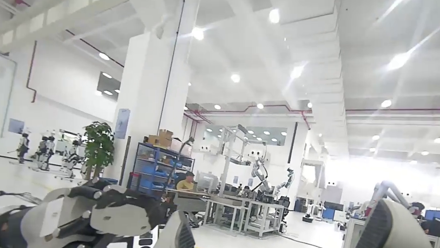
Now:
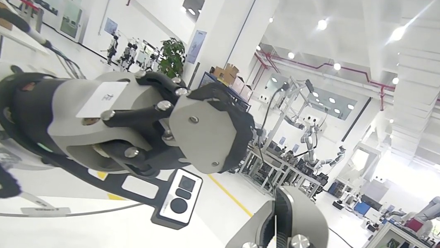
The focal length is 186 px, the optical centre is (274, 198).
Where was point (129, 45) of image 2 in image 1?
[44, 138]
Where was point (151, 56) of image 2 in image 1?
[74, 142]
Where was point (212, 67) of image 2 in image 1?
[145, 137]
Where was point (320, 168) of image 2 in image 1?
[278, 193]
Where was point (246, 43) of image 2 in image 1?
[172, 108]
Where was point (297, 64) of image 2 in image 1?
[225, 112]
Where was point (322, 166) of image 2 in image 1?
[279, 190]
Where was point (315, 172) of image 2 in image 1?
[275, 197]
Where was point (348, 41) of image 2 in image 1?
[261, 86]
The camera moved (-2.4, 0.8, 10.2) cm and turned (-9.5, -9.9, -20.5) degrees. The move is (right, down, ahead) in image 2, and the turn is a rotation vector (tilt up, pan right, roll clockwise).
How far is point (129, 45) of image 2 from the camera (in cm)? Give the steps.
Match in image 1: (44, 138)
Lens distortion: small
Without the rotation = (44, 138) rotated by (9.5, 9.9, 20.5) degrees = (130, 48)
Parallax in y = 48 − 45 = 3 px, too small to triangulate
Depth by eye ≈ 518.5 cm
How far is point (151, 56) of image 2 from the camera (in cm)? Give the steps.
Match in image 1: (74, 142)
Lens distortion: small
Without the rotation = (74, 142) rotated by (9.5, 9.9, 20.5) degrees = (152, 59)
Parallax in y = 59 − 56 = 3 px, too small to triangulate
Depth by eye ≈ 492.1 cm
